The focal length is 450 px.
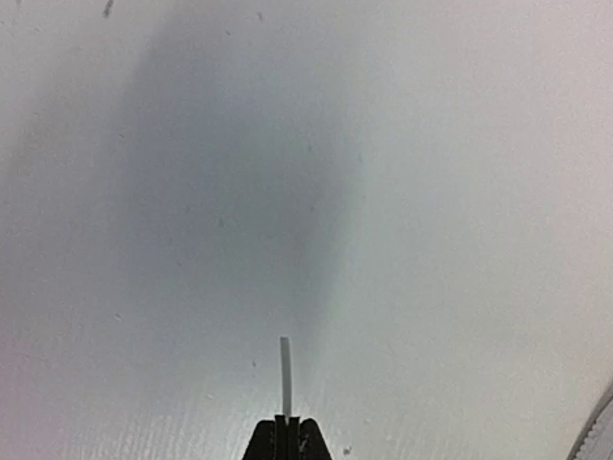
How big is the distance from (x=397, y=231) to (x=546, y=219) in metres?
0.093

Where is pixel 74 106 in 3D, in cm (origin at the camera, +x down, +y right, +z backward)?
(-6.0, -11.5, -19.4)

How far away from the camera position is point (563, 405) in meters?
0.216

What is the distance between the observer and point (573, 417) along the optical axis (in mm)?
216

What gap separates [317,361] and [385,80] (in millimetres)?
144

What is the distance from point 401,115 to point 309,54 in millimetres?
57

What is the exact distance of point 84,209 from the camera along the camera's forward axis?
0.622ft

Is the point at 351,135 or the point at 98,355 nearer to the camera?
the point at 98,355

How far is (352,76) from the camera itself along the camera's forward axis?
8.58 inches

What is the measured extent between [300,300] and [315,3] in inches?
6.15

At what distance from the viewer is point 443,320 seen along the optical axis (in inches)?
8.26

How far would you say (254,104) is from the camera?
20.8 centimetres

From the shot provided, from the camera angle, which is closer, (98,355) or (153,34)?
(98,355)

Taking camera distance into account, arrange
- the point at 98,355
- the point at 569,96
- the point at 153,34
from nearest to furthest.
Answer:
1. the point at 98,355
2. the point at 153,34
3. the point at 569,96

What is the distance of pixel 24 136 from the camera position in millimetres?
188

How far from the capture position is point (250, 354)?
194mm

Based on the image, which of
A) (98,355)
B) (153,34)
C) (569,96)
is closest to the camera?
(98,355)

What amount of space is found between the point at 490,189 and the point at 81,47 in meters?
0.228

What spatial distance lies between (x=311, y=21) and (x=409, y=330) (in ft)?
0.543

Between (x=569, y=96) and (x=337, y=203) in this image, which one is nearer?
(x=337, y=203)

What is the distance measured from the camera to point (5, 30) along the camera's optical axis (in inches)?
7.55

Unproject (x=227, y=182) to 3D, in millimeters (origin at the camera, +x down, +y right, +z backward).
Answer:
(-22, -36, -202)

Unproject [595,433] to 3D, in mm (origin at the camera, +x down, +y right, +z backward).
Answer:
(122, 171, -208)
